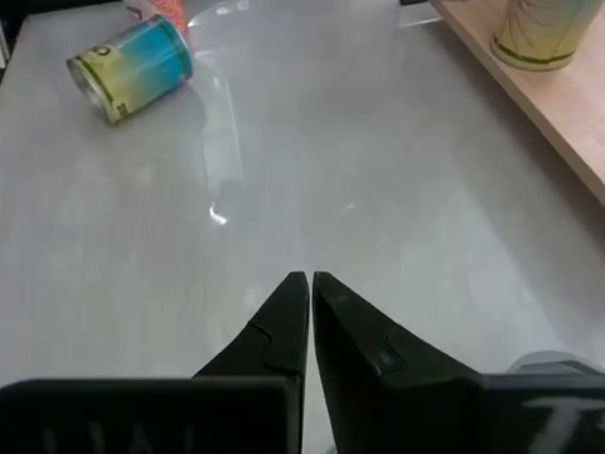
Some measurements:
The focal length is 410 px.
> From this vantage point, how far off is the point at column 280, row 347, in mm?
Approx. 67 mm
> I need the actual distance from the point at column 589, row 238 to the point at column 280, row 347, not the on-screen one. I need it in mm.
Approx. 326 mm
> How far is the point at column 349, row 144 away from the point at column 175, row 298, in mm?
Approx. 201 mm
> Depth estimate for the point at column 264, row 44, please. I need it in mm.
Approx. 472 mm
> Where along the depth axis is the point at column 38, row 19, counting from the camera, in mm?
Approx. 532 mm
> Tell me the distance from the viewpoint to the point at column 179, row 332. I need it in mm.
Approx. 280 mm
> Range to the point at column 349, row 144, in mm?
Approx. 376 mm
